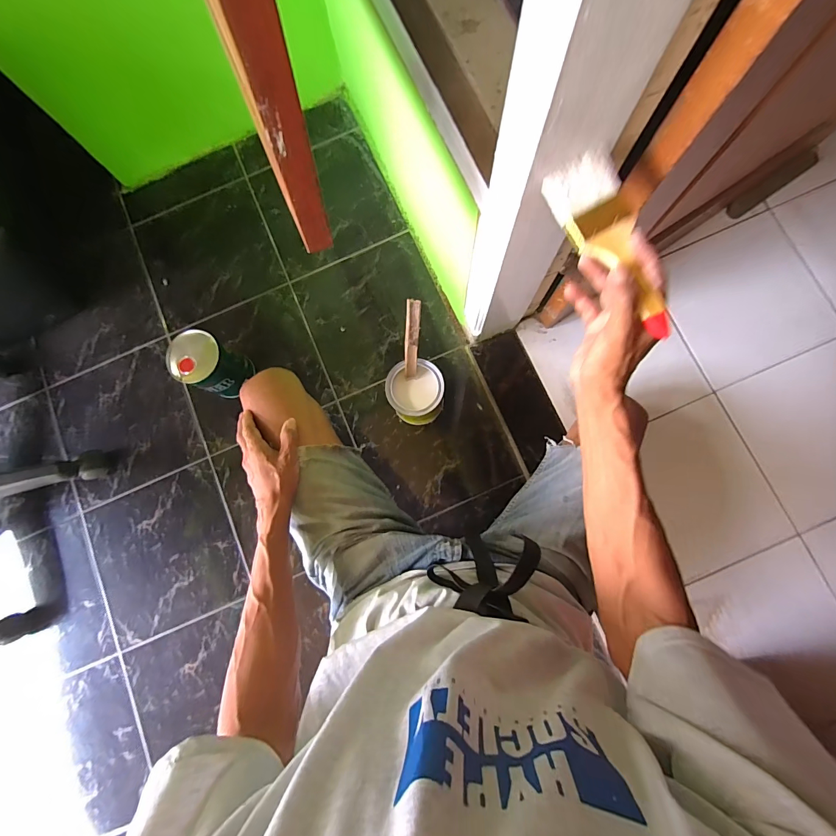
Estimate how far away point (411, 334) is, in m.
0.639
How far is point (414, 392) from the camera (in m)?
0.684
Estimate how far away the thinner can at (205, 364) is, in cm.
75.6
